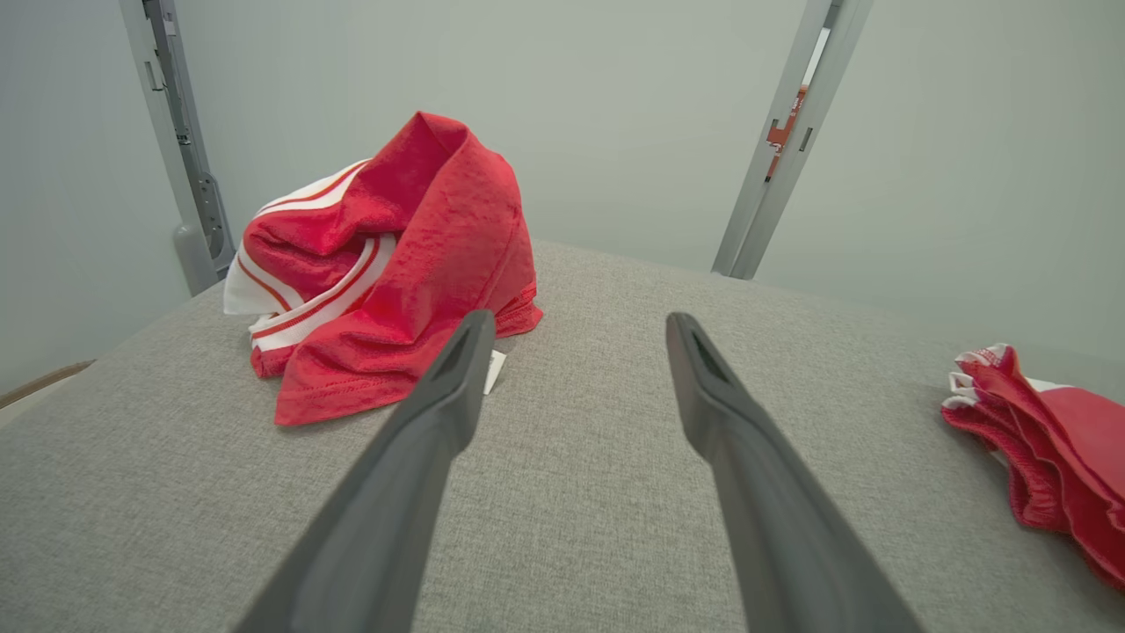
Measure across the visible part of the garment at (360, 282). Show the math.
Actual size ≈ 16.5 cm
Opposite edges: (251, 341), (518, 197)
Apparent size = √((518 - 251)² + (341 - 197)²) = 303 px
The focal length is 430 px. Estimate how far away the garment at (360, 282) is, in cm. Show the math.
Distance from the camera = focal length × actual size / apparent size = 430 × 16.5 / 303 = 23.4 cm
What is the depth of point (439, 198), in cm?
21.7
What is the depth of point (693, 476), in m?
0.23
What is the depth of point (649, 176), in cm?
69.6
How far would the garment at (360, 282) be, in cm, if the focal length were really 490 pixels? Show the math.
Distance from the camera = focal length × actual size / apparent size = 490 × 16.5 / 303 = 26.7 cm
